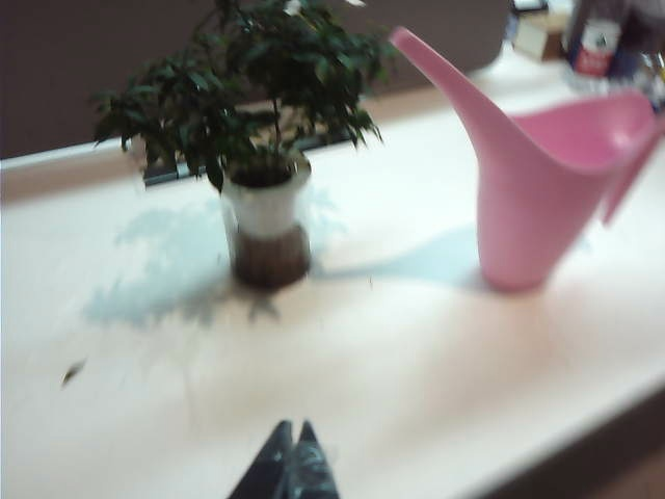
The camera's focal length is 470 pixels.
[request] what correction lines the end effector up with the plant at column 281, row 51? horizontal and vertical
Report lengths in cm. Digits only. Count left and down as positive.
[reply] (4.2, -3.6)
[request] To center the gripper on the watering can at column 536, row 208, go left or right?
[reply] right
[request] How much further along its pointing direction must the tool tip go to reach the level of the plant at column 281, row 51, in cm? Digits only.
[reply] 33.9
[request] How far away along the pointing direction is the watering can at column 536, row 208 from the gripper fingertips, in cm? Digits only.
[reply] 37.3
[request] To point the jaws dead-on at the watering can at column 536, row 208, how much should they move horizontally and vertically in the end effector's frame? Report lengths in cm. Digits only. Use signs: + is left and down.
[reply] (-20.1, 11.4)
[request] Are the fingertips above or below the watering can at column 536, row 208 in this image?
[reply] below
